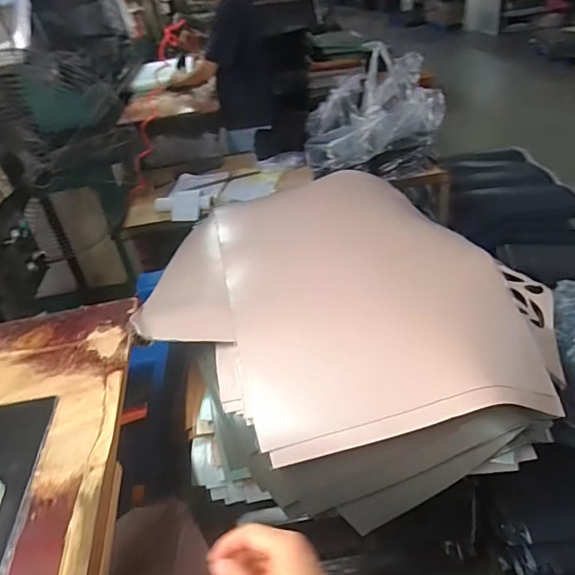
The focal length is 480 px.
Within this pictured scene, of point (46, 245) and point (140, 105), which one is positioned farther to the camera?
point (140, 105)

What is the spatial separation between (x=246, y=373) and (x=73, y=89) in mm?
1208

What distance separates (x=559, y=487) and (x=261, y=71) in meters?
2.03

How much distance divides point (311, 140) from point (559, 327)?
1.04 m

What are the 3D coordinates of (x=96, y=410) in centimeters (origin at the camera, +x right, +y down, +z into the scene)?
(-29.5, 19.0, 74.8)

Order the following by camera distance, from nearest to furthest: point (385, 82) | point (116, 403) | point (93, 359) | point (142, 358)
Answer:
point (116, 403) < point (93, 359) < point (142, 358) < point (385, 82)

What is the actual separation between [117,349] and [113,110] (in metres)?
1.24

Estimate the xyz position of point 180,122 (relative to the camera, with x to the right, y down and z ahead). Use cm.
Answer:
(-48.2, -73.9, 217.5)

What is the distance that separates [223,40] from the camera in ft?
6.78

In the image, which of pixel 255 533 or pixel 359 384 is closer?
pixel 255 533

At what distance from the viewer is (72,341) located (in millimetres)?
898

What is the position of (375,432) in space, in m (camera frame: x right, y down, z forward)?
(0.148, 0.244, 0.813)

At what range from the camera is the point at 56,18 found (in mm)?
1505

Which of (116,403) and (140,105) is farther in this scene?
(140,105)

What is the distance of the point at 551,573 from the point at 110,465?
1112 millimetres

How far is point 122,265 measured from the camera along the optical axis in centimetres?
200.8

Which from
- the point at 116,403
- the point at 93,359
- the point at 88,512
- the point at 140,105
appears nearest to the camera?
the point at 88,512

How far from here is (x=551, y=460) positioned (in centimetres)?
127.8

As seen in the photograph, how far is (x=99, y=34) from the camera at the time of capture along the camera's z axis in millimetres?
1587

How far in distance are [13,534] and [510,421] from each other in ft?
2.44

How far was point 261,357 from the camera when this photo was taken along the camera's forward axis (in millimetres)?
884

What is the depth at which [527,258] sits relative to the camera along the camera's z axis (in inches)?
81.66

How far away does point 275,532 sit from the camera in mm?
404
